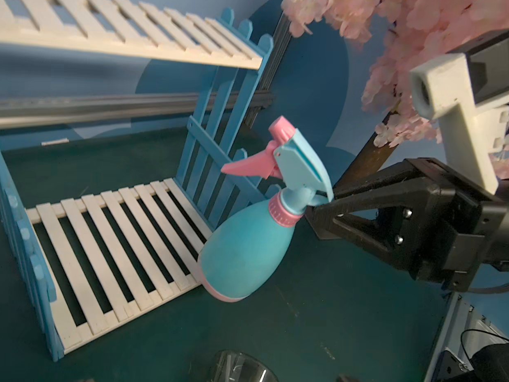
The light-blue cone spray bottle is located 18.9 centimeters from the end effector's fingertips.
